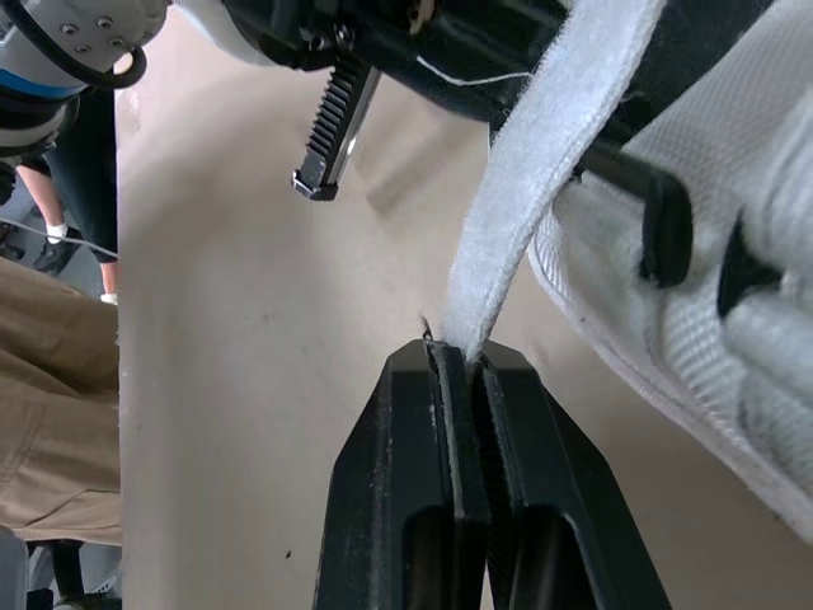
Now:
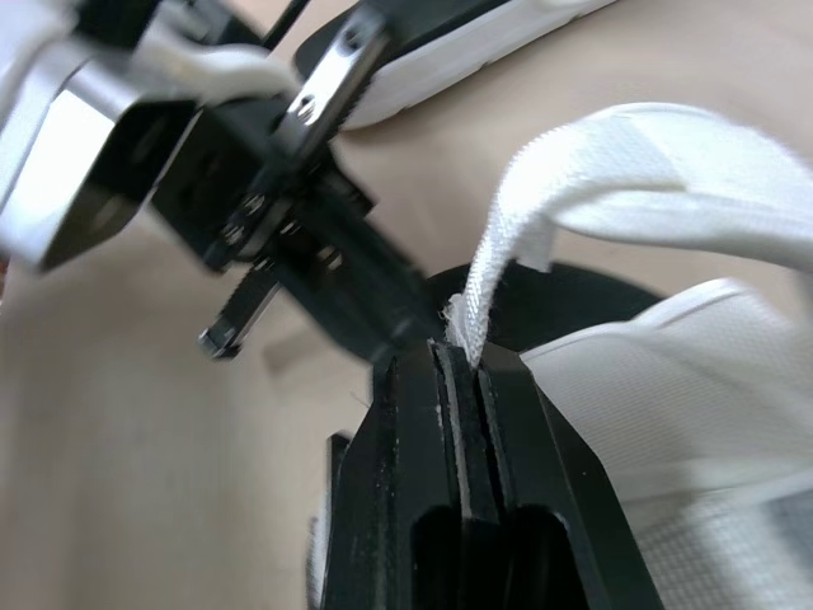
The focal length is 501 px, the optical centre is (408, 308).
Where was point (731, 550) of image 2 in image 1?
out of view
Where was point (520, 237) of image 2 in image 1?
moved
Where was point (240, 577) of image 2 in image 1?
hidden
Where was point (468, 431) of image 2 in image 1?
on the gripper
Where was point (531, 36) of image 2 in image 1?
out of view
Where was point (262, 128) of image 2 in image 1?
out of view
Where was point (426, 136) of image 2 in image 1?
out of view
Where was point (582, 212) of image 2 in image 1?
moved
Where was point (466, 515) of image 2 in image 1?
on the gripper
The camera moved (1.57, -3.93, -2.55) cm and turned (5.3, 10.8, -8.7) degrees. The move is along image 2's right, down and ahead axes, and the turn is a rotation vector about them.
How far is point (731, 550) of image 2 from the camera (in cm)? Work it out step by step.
Match in image 1: out of view, so can't triangulate
Estimated depth: about 8.6 cm
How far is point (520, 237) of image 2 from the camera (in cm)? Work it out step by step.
Match in image 1: it moved, so can't triangulate
Estimated depth: about 7.3 cm
